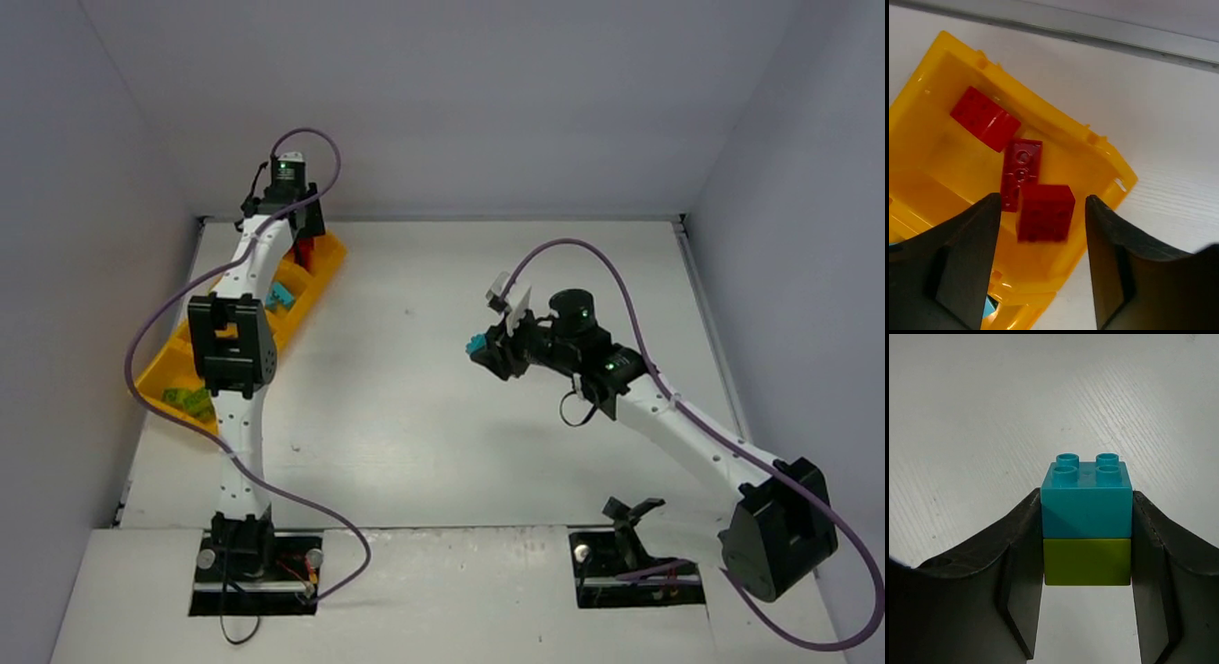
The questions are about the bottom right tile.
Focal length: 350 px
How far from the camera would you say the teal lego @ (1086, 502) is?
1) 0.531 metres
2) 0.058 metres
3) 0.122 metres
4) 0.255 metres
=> 3) 0.122 metres
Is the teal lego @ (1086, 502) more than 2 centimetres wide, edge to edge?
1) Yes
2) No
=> 1) Yes
